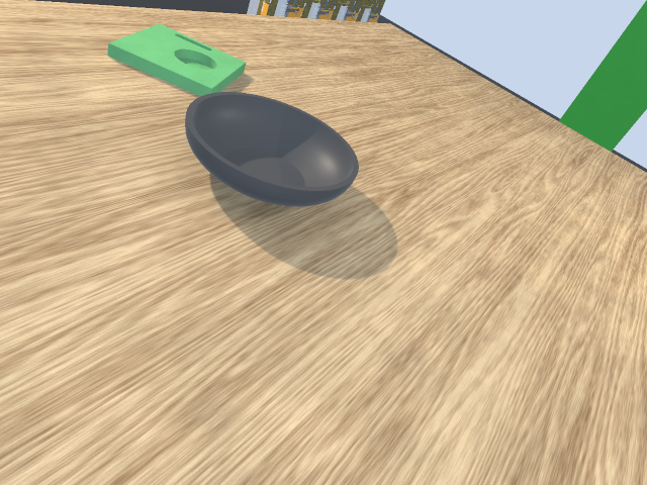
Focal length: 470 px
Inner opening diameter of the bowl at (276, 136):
14 cm
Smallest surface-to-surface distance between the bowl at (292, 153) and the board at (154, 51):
6 cm
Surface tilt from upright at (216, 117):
37 deg
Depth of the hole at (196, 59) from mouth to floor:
1 cm
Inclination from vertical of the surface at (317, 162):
54 deg
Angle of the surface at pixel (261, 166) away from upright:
90 deg
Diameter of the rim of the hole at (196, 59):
5 cm
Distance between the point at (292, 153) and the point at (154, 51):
20 cm
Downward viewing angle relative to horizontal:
35 deg
